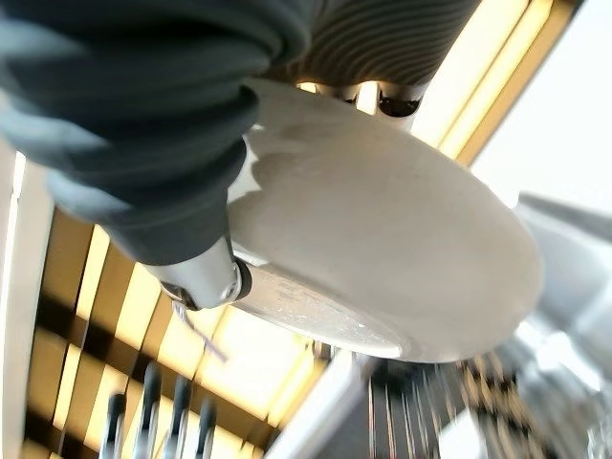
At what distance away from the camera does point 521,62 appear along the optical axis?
82.6 cm

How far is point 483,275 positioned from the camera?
3.80 inches

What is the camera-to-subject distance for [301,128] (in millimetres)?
84

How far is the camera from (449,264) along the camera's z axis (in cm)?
9.3

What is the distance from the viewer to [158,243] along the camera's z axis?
71 millimetres

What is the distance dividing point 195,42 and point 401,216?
0.069 m

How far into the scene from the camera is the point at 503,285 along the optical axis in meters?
0.101

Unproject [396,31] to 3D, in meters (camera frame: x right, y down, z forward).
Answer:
(0.025, -0.051, 0.073)

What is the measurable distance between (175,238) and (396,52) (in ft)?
0.246

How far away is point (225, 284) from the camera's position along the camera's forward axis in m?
0.099

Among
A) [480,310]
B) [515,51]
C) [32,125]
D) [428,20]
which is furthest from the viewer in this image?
[515,51]

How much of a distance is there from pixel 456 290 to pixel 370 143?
0.053 m

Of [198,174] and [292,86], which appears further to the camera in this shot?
[292,86]

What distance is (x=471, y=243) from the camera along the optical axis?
0.305 feet

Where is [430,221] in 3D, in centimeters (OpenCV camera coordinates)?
(4.1, -0.7, 9.0)

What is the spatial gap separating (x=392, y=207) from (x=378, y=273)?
0.020m

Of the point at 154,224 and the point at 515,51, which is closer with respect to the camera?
the point at 154,224
